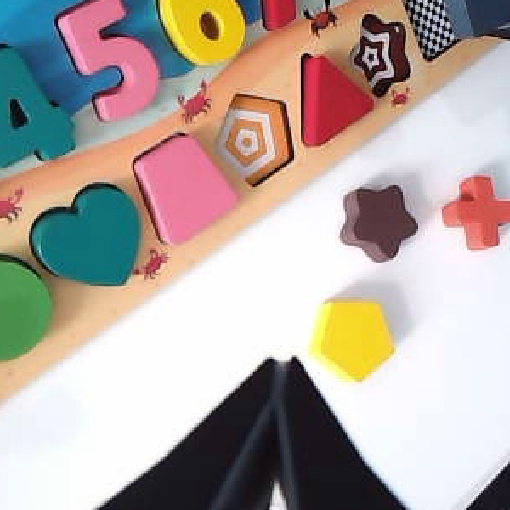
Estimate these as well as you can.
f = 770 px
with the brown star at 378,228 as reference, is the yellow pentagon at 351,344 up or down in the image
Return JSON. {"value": "down"}
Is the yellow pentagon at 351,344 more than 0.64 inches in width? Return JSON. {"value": true}
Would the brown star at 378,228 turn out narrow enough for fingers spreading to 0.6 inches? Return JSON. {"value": false}
